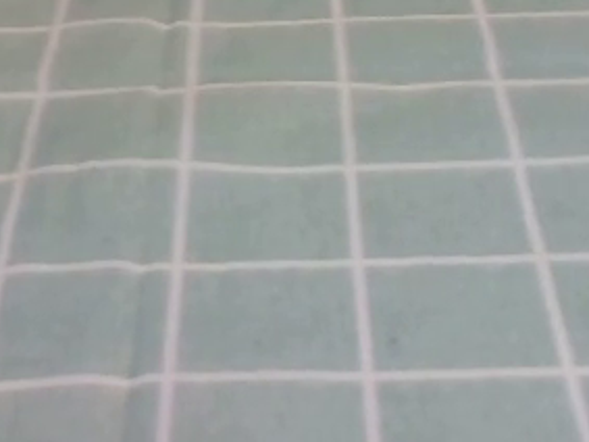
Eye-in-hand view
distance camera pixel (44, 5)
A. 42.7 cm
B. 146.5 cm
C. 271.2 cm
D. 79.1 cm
A
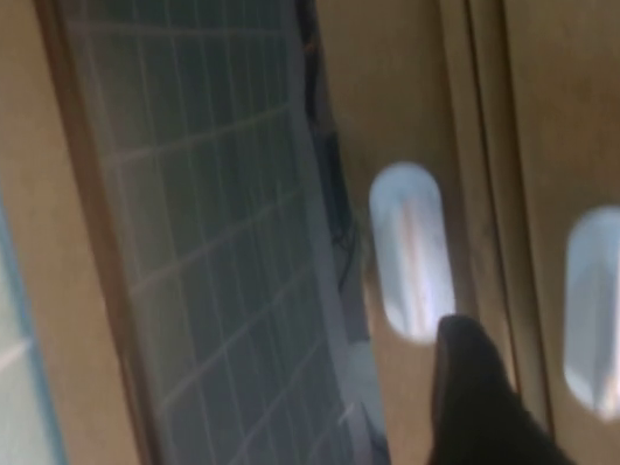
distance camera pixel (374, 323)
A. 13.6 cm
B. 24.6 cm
A
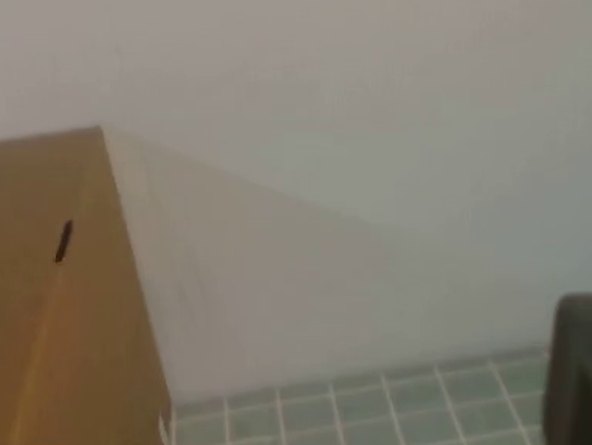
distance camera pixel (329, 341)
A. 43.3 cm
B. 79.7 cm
B
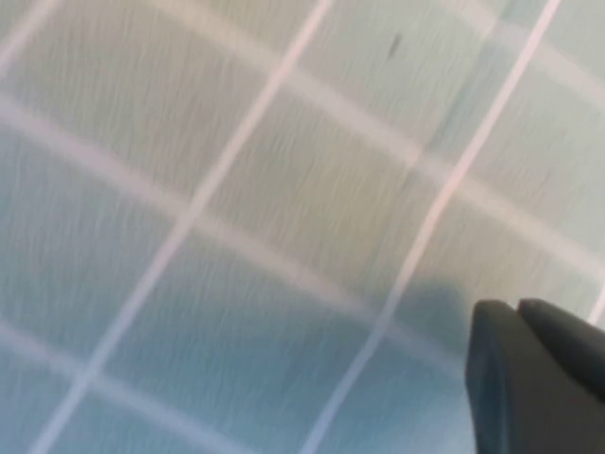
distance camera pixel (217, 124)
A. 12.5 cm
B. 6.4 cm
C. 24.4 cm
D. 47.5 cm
A
